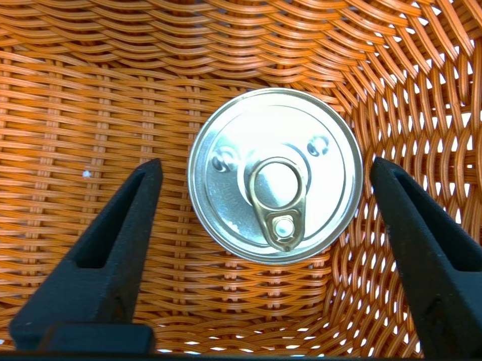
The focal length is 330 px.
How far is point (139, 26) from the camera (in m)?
0.135
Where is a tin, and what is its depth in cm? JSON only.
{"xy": [274, 176], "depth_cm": 12.2}
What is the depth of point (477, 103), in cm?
10.6
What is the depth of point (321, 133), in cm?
12.1
